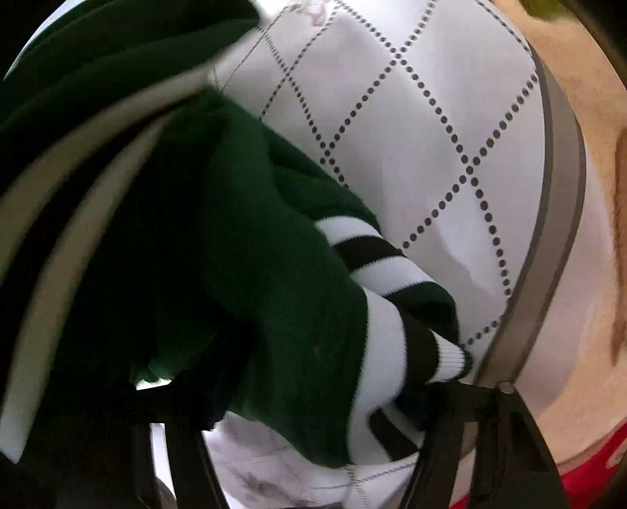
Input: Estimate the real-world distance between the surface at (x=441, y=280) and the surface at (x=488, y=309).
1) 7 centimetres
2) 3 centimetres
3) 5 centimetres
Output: 3
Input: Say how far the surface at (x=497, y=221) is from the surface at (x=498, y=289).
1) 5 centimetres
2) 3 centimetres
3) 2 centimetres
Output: 1
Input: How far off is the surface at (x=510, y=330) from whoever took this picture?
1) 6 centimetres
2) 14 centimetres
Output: 2
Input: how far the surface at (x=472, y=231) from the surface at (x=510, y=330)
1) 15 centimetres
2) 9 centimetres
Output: 2
